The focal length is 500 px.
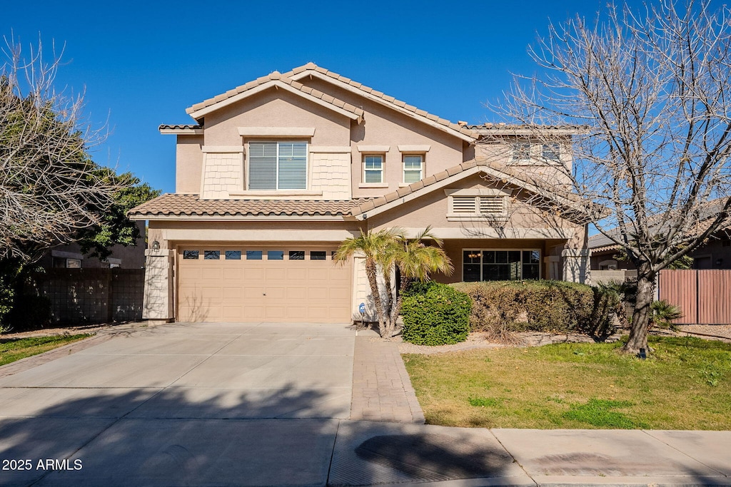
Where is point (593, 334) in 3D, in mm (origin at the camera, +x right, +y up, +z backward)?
(5709, -2287, -12500)

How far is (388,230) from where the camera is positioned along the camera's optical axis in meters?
13.4

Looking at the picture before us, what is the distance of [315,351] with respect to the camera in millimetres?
10664

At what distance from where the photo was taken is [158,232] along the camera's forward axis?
48.5ft

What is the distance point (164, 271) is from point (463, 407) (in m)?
10.8

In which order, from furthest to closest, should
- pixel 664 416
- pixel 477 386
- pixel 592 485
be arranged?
1. pixel 477 386
2. pixel 664 416
3. pixel 592 485

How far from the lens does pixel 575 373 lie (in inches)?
348

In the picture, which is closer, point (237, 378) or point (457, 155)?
point (237, 378)

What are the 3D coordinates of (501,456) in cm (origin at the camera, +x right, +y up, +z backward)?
(142, -222, -520)

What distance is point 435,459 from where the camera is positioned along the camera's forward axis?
16.9ft

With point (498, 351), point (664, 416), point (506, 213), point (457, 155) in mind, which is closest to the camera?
point (664, 416)

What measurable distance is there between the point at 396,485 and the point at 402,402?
8.02 feet

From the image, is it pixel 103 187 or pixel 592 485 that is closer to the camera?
pixel 592 485

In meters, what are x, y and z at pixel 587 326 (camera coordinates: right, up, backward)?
(5.59, -2.08, -12.55)

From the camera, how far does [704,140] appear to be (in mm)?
9086

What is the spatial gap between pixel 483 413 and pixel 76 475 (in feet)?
15.4

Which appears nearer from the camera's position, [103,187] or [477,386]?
[477,386]

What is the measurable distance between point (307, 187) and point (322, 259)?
8.48ft

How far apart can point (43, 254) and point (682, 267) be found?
74.3 feet

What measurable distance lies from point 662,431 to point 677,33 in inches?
292

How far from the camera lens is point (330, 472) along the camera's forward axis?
4.85 meters

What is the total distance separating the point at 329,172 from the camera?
52.6 ft

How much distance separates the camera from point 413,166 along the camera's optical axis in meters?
16.9
